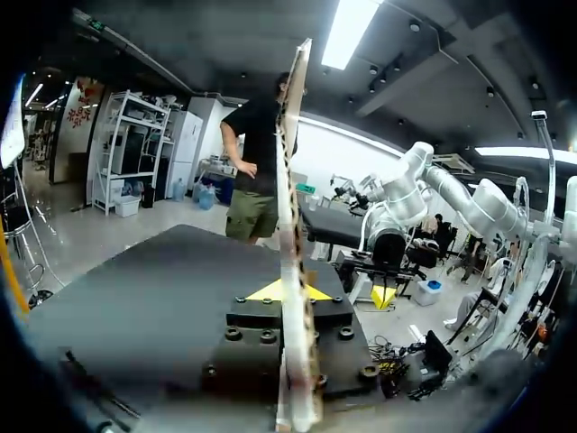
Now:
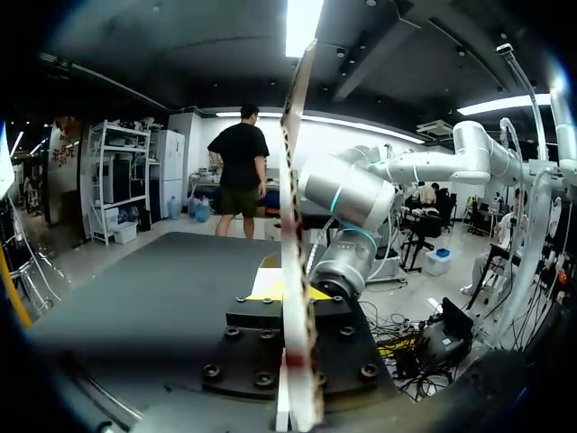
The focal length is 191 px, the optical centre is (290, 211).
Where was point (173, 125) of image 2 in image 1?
[193, 108]
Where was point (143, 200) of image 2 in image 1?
[150, 177]
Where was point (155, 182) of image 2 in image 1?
[165, 161]
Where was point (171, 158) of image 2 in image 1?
[186, 140]
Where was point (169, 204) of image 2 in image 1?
[174, 185]
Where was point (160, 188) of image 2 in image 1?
[168, 168]
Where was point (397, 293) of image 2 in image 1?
[383, 316]
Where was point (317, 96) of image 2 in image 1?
[342, 107]
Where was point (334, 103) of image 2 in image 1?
[357, 117]
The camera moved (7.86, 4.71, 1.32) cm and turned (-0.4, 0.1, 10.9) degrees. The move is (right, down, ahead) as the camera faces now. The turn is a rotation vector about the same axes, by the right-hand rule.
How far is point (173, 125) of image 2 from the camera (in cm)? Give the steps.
Match in image 1: (193, 108)
Lens distortion: too large to triangulate
Depth ≈ 400.4 cm
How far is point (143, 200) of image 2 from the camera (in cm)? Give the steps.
Match in image 1: (150, 177)
Lens distortion: too large to triangulate
Depth ≈ 279.8 cm
